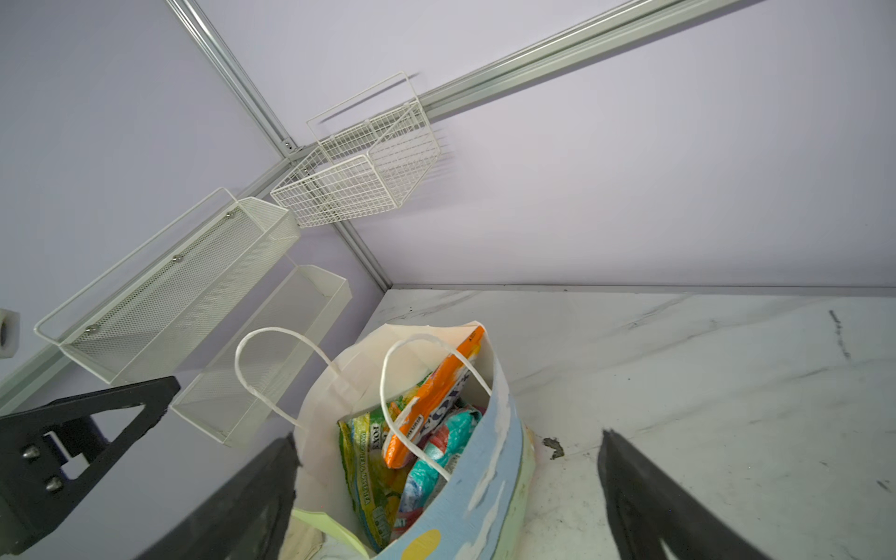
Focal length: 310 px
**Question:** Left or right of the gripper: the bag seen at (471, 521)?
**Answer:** right

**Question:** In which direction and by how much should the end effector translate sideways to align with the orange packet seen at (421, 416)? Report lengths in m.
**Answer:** left: 0.019 meters

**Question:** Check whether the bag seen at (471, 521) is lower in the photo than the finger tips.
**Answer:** yes

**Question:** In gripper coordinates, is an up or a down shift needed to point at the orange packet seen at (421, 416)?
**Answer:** down

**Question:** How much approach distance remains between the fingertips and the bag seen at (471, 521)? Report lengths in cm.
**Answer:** 7.8 centimeters

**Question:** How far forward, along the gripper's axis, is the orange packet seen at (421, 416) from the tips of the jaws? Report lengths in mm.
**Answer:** 123 millimeters

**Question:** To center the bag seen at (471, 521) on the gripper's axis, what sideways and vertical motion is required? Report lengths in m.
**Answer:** right: 0.021 meters; down: 0.188 meters

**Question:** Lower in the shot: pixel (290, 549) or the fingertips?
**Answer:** pixel (290, 549)

